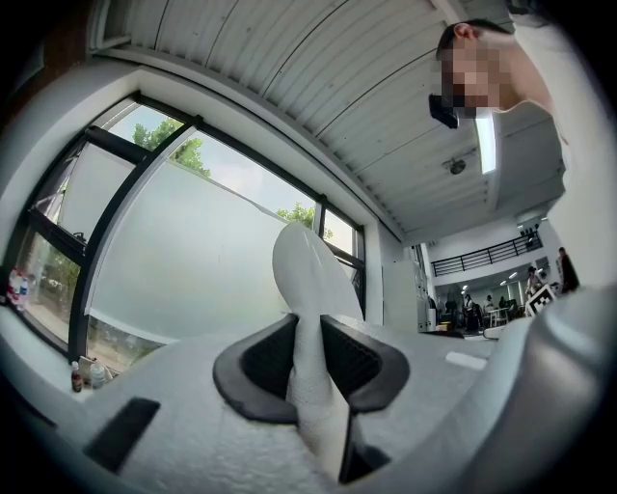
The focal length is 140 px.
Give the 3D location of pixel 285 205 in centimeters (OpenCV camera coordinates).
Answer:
(-23.8, -40.7, 149.6)

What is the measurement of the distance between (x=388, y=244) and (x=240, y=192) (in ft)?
7.696

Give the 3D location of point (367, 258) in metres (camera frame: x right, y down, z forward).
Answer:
(0.895, 0.222, 2.087)

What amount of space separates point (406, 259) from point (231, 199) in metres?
3.509

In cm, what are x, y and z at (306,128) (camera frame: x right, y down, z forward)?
(-2.5, -127.1, 136.1)

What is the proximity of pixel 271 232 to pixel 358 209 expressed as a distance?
1373 mm

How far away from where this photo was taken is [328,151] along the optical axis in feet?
5.013

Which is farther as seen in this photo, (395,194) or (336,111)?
(395,194)

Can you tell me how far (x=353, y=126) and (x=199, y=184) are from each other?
1.596 meters

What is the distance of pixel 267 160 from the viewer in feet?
4.735

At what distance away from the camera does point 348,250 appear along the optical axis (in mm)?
2179

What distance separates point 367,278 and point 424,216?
1.751 meters

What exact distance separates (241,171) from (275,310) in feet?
4.324

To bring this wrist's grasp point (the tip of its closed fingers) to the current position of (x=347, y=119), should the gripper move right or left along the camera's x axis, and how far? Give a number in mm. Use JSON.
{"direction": "right", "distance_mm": 398}

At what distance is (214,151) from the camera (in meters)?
1.099

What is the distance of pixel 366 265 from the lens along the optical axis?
2.046m

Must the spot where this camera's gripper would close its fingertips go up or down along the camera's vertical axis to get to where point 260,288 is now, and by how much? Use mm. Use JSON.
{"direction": "down", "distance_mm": 306}

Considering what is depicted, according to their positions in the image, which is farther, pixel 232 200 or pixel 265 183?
pixel 265 183

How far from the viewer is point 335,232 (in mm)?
2041

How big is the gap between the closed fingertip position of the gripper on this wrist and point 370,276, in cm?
206.0

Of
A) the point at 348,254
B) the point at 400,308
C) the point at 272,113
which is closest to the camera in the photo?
the point at 272,113

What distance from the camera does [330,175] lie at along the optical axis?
1.624 metres

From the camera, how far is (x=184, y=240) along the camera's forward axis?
82.9 centimetres

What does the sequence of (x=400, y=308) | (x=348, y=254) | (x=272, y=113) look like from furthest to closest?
(x=348, y=254)
(x=400, y=308)
(x=272, y=113)

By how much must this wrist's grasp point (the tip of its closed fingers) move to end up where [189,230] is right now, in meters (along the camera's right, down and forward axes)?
(-0.857, -0.148, 0.754)

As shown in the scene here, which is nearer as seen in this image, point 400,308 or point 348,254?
point 400,308

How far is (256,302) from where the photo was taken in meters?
1.056
